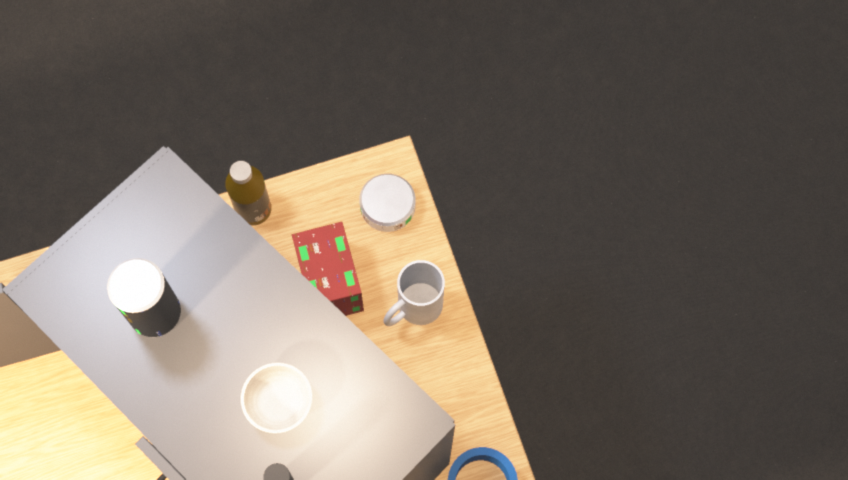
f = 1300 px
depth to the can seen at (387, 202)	195 centimeters
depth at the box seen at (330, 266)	185 centimeters
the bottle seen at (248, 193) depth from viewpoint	187 centimeters
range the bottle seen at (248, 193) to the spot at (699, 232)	134 centimeters
